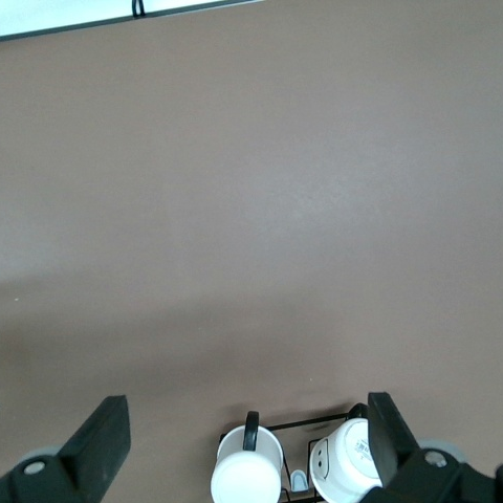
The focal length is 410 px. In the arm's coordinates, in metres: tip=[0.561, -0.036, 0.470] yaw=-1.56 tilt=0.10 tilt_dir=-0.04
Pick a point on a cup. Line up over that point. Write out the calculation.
Cup: at (246, 474)
Going straight down, the gripper lands at: (265, 285)
Error right in the picture ≈ -0.024 m
Error up in the picture ≈ -0.218 m
Picture right, in the arm's axes = (cos(yaw), sin(yaw)) = (cos(-1.56), sin(-1.56)) = (0.011, -1.000)
Picture up, in the arm's axes = (-sin(yaw), cos(yaw)) = (1.000, 0.011)
Move = error right * picture right + error up * picture up = -0.024 * (0.011, -1.000) + (-0.218) * (1.000, 0.011) = (-0.218, 0.022) m
New position = tip + move = (0.561, -0.036) + (-0.218, 0.022) = (0.343, -0.014) m
Distance to move = sqrt((-0.218)^2 + 0.022^2) = 0.219 m
Lined up already (within 0.02 m)? 0.219 >= 0.02, so no
